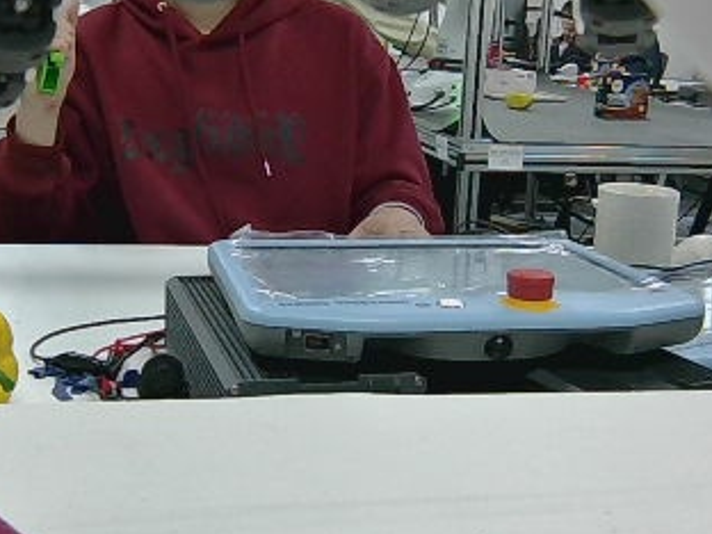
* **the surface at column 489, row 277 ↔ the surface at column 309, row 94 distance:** 72 centimetres
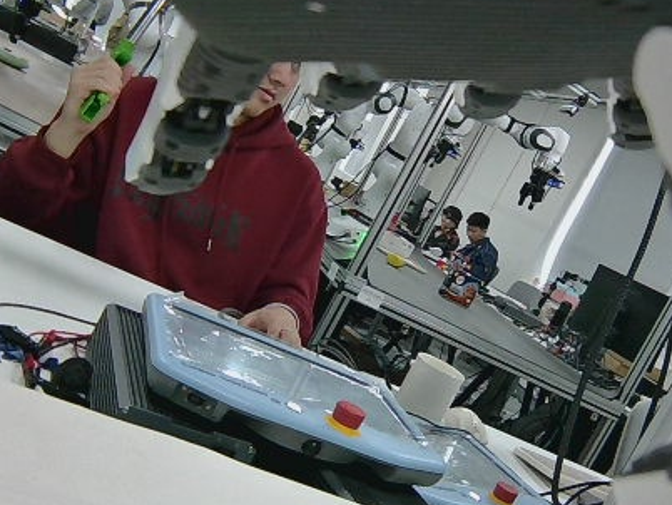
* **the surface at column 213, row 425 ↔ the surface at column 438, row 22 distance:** 59 centimetres
